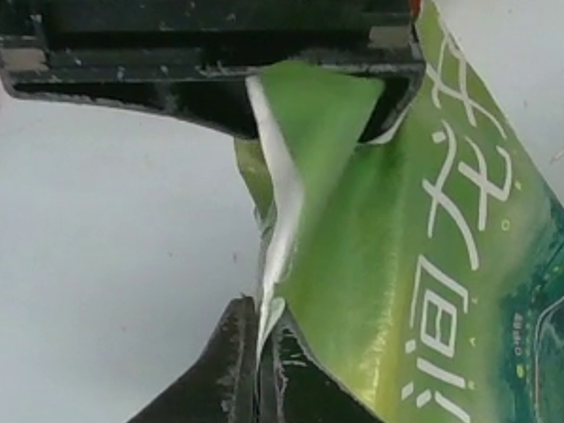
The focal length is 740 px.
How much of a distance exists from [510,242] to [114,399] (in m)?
0.356

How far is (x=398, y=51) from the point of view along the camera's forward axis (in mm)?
186

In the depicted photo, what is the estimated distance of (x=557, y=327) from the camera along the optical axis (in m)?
0.281

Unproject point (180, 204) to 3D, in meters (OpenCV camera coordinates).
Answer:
(-0.074, -0.005, 0.531)

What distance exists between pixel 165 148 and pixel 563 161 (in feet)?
0.937

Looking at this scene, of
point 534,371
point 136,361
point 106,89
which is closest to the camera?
point 106,89

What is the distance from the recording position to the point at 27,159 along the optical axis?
0.634 meters

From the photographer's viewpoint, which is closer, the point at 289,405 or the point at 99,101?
the point at 289,405

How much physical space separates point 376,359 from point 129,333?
365 mm

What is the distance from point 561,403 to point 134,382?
1.058 feet

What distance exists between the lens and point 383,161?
0.728ft

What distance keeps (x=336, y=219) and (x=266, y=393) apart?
0.111m

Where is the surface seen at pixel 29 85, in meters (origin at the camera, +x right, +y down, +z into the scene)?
(-0.062, -0.031, 0.180)

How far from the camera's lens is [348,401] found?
96 millimetres

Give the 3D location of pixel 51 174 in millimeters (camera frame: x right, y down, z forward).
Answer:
(-193, -31, 612)

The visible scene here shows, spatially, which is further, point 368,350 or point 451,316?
point 451,316

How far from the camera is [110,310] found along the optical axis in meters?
0.545

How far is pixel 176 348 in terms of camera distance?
505 mm

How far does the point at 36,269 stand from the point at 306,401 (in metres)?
0.541

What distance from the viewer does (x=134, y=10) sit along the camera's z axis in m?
0.165

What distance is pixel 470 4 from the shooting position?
1.456 feet

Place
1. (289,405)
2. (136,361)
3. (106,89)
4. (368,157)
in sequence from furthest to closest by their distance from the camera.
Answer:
1. (136,361)
2. (368,157)
3. (106,89)
4. (289,405)

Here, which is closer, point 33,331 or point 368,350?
point 368,350
